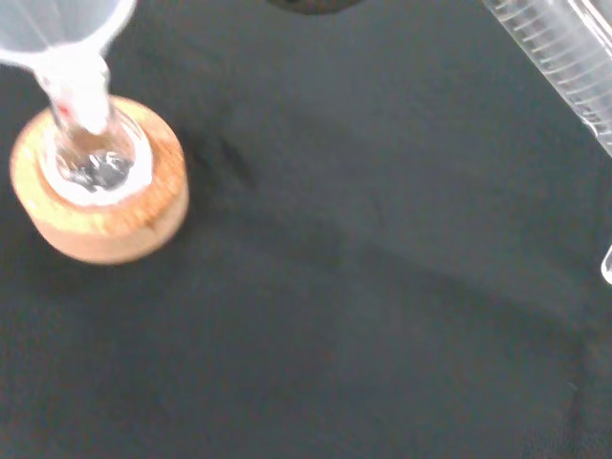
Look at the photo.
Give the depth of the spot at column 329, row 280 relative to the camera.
34.6cm.
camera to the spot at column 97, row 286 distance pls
32.5cm.
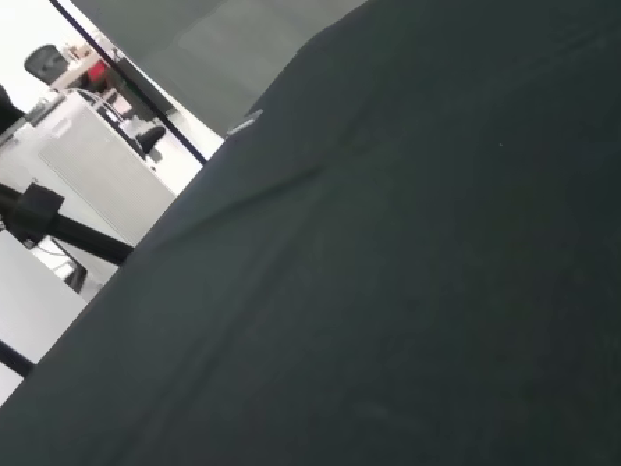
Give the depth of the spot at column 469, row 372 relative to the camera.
27.2cm.
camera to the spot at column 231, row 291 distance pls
47.8cm.
